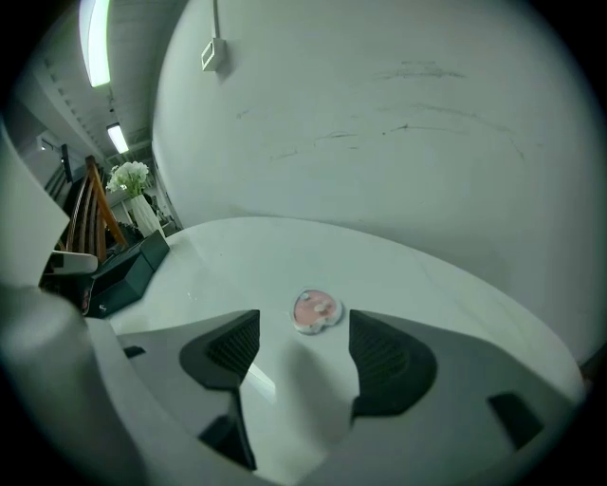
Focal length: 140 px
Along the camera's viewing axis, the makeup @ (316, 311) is 5.6 in out.
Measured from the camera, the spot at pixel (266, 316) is 5.8 in away.
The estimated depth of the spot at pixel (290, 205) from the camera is 14.6 in.
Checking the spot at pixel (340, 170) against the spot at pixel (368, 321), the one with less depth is the spot at pixel (368, 321).
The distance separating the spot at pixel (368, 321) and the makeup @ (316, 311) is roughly 3.2 in.
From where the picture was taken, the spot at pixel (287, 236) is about 12.0 in away.
